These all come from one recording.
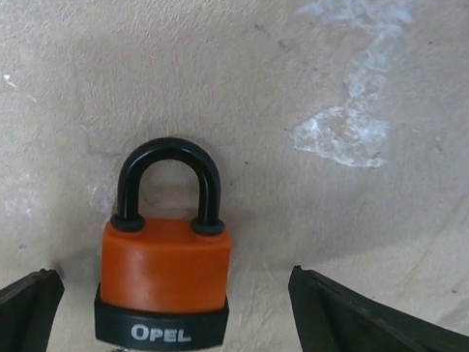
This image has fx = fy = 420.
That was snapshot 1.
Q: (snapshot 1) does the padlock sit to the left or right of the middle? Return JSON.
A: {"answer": "left"}
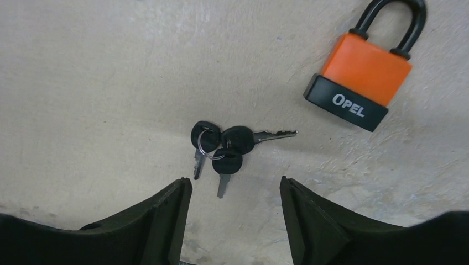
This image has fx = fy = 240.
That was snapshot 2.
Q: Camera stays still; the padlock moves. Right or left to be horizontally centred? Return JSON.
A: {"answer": "left"}
